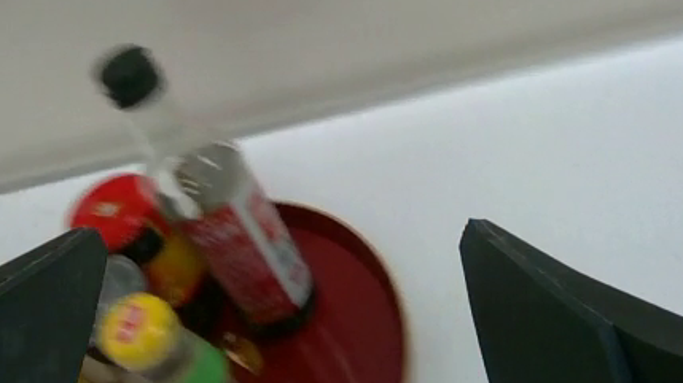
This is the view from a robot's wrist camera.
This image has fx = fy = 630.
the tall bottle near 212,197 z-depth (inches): 14.6
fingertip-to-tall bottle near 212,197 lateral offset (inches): left by 1.8
